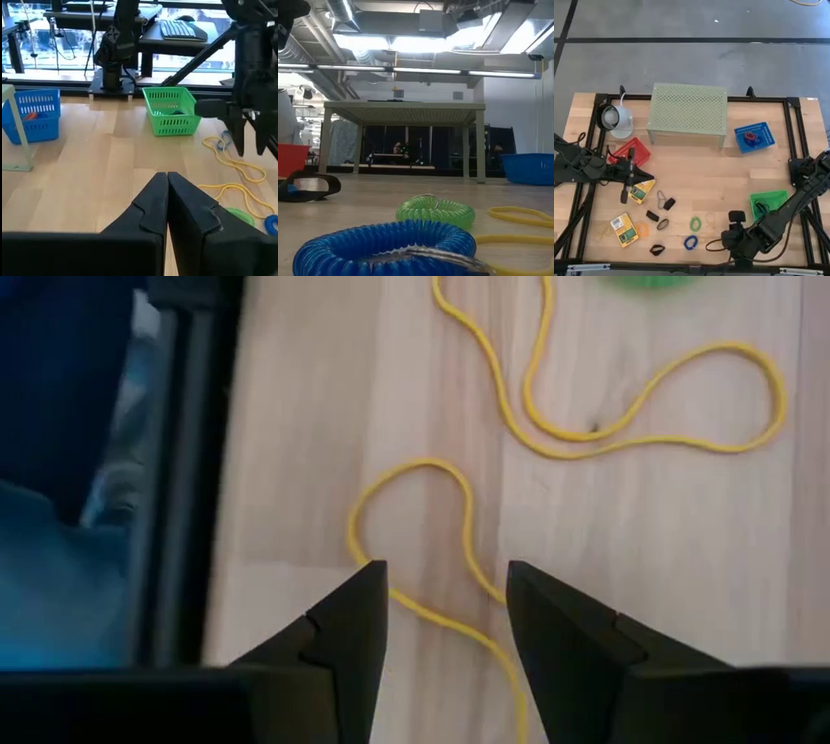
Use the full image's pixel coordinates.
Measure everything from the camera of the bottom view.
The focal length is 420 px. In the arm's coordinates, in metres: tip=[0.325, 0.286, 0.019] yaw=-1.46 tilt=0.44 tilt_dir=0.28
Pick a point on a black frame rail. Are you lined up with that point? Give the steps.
Black frame rail: pixel (182, 471)
Spot straight below the gripper: (452, 572)
Offset right in the picture ~ -0.088 m
Offset up in the picture ~ 0.032 m
Picture right, in the arm's axes = (cos(yaw), sin(yaw)) = (cos(-1.46), sin(-1.46)) = (0.111, -0.994)
Picture up, in the arm's axes = (-sin(yaw), cos(yaw)) = (0.994, 0.111)
Move = offset right * picture right + offset up * picture up = -0.088 * (0.111, -0.994) + 0.032 * (0.994, 0.111) = (0.022, 0.091) m
Target = tip + move = (0.325, 0.286) + (0.022, 0.091) = (0.347, 0.377) m
Length of the move = sqrt(0.022**2 + 0.091**2) = 0.094 m
Lined up (within 0.02 m)? 0.094 >= 0.02, so no
